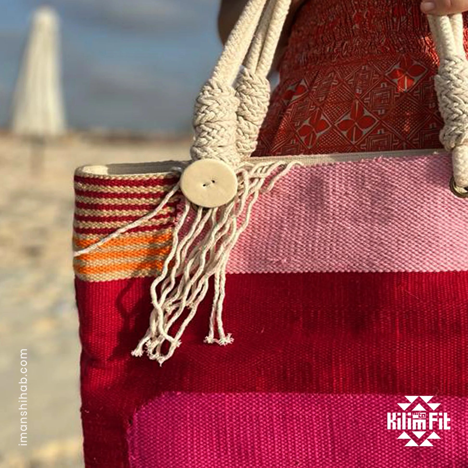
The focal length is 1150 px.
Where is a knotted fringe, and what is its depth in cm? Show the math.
Position in the image: (203, 261)
Opposite edges: (148, 356), (260, 163)
Size in pixels = √((260 − 148)² + (356 − 163)²) = 223 px
True size ≈ 16.0 cm
Distance from the camera = focal length × true size ÷ size in pixels = 1150 × 16.0 ÷ 223 = 82.5 cm
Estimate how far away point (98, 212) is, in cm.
82.9
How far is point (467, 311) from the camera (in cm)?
78.2
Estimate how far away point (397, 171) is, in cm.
80.2
